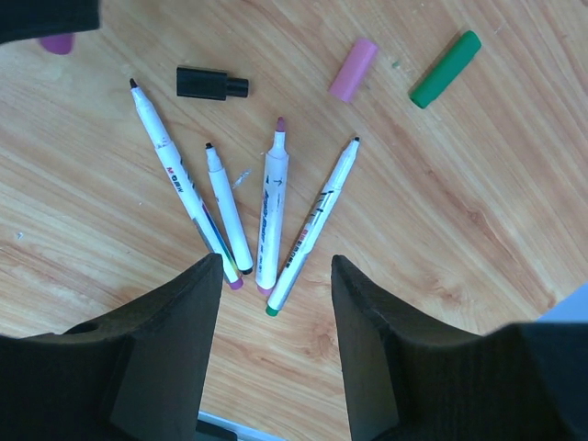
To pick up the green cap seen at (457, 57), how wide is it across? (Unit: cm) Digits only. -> 1.2
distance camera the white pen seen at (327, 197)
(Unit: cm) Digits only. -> 20.9
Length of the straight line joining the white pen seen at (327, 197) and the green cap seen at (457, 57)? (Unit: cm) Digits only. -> 10.0
